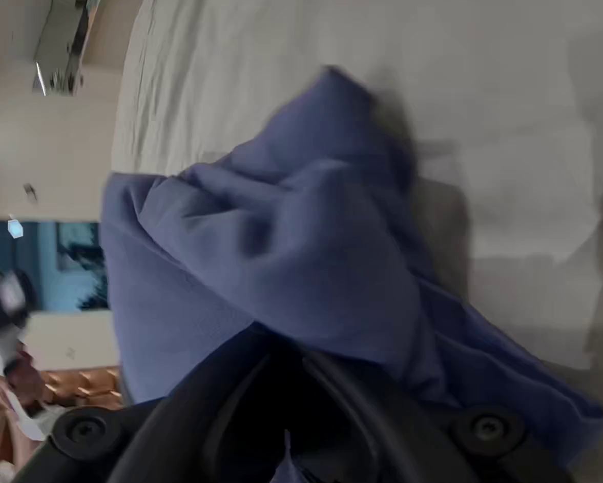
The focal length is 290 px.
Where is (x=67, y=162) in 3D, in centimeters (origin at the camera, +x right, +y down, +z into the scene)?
(-271.9, -79.6, 257.6)

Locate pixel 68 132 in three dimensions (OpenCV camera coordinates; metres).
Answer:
(-2.758, -1.156, 2.528)

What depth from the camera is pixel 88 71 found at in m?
2.541

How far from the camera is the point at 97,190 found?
285.9 cm

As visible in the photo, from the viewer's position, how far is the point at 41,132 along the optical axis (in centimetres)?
230.4

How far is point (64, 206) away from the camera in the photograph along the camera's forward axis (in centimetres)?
261.4

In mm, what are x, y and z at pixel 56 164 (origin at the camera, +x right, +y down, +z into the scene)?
(-2831, -754, 2492)

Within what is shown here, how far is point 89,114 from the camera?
266.3 centimetres

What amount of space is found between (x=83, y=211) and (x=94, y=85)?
1.588 m

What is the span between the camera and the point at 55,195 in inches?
99.50

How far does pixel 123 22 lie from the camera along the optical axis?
279.8 cm

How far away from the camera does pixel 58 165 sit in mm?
2504

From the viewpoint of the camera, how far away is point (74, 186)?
105.02 inches
